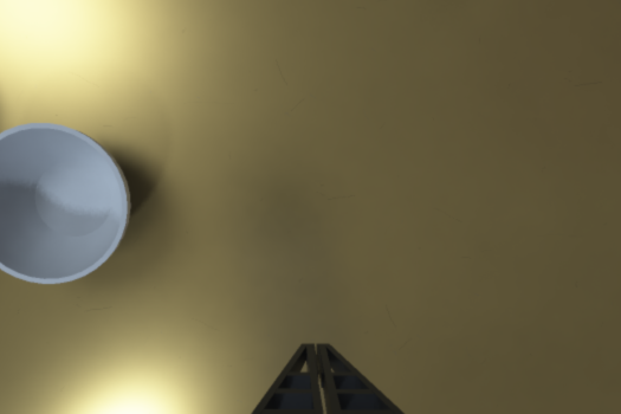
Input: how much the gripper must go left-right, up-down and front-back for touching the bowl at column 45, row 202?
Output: 17.1 centimetres left, 3.9 centimetres up, 13.6 centimetres forward.
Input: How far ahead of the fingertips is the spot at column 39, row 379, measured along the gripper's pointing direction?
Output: 14.1 centimetres.
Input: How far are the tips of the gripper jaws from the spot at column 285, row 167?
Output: 15.9 centimetres.
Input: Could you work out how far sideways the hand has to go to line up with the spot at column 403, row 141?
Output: 7.0 centimetres right.
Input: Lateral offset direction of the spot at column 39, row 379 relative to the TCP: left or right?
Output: Left.
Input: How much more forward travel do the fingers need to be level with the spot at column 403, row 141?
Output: 14.8 centimetres.
